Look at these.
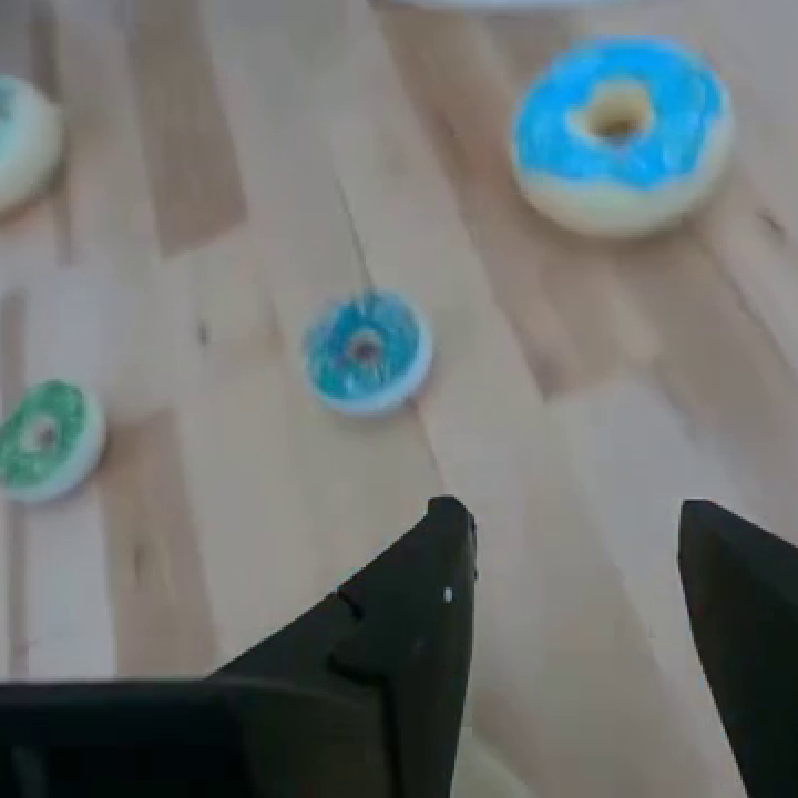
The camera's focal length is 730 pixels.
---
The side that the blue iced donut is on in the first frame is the right.
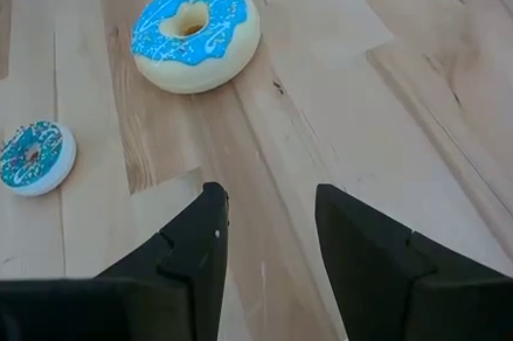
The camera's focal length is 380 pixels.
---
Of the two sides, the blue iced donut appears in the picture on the left.
